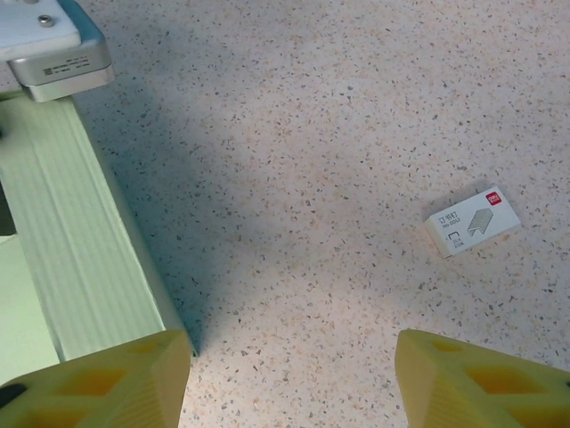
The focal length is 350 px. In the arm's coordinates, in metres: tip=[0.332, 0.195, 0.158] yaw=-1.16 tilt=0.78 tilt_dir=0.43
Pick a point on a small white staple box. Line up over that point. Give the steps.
Small white staple box: pixel (484, 216)
Where the gripper would land: (294, 339)
Offset right in the picture: about 0.131 m
Offset up in the picture: about 0.079 m
Picture right, in the arm's axes = (cos(yaw), sin(yaw)) = (cos(-1.16), sin(-1.16)) = (0.399, -0.917)
Picture up, in the arm's axes = (-sin(yaw), cos(yaw)) = (0.917, 0.399)
Move = offset right * picture right + offset up * picture up = 0.131 * (0.399, -0.917) + 0.079 * (0.917, 0.399) = (0.125, -0.089) m
Goal = tip + move = (0.332, 0.195) + (0.125, -0.089) = (0.457, 0.106) m
Length of the move = sqrt(0.125^2 + (-0.089)^2) = 0.153 m
Lined up before moving (within 0.02 m)? 0.153 >= 0.02, so no
